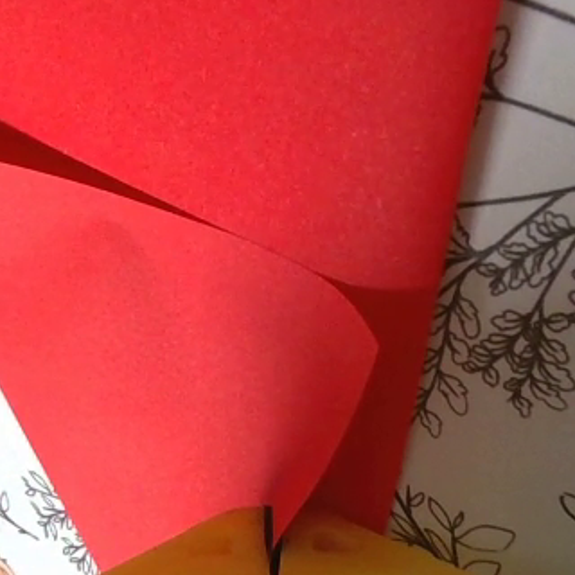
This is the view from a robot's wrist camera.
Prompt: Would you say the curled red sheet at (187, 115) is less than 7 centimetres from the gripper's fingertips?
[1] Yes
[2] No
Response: [1] Yes

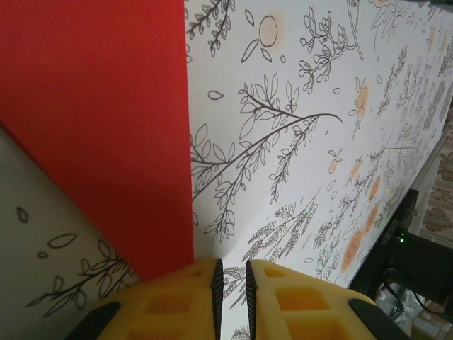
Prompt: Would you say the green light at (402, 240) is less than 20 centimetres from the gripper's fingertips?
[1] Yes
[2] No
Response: [2] No

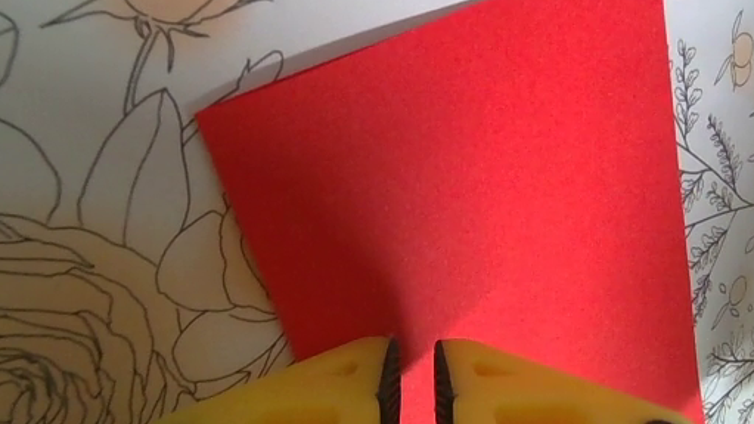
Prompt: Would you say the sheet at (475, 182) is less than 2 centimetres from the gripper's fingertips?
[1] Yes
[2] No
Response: [2] No

